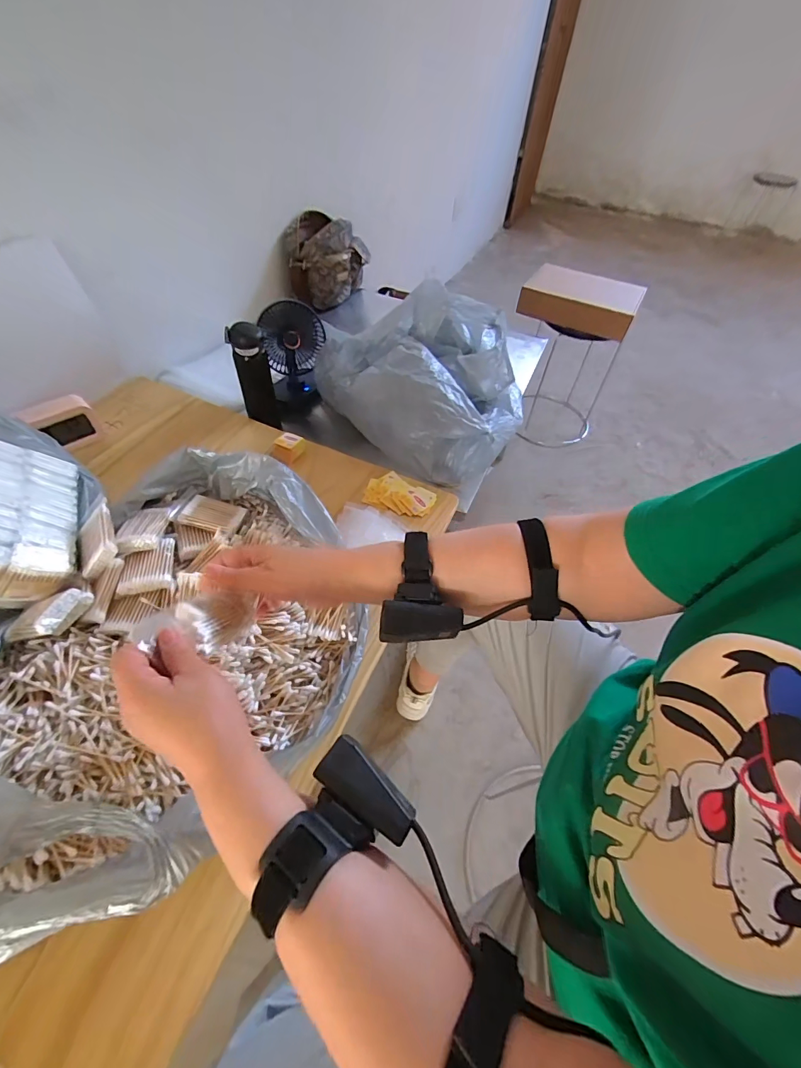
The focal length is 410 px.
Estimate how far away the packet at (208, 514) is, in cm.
55.2
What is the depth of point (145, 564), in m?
0.484
